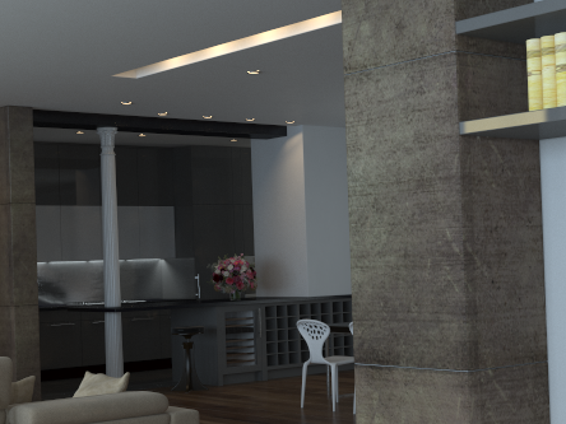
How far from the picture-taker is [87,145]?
48.2ft

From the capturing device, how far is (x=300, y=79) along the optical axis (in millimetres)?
10196

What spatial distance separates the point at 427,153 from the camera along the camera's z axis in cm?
366

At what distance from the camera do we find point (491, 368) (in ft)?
11.8

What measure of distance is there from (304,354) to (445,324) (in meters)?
10.1

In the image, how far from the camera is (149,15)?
24.2 feet

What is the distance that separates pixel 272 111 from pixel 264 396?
3.07 meters

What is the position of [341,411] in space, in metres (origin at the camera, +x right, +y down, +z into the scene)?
(0.52, 1.80, 10.13)

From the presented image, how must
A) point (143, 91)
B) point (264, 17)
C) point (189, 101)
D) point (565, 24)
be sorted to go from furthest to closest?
point (189, 101)
point (143, 91)
point (264, 17)
point (565, 24)

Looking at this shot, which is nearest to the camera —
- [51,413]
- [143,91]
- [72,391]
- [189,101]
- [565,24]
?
[565,24]

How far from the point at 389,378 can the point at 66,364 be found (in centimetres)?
1058

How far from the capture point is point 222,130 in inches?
517

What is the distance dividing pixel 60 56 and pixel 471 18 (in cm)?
562

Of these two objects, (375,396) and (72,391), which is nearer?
(375,396)

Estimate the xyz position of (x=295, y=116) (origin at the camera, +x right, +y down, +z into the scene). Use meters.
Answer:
(0.13, -1.07, 12.76)

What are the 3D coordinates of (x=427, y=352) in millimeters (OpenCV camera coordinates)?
(465, 453, 3656)

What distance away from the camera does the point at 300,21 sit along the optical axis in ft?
25.3

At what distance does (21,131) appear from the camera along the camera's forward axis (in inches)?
437

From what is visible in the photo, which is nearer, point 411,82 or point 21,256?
point 411,82

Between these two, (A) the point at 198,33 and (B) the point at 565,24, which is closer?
(B) the point at 565,24

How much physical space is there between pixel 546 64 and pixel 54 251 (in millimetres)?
11551

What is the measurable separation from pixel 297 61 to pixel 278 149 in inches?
182

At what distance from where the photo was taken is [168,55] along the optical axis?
28.8 ft
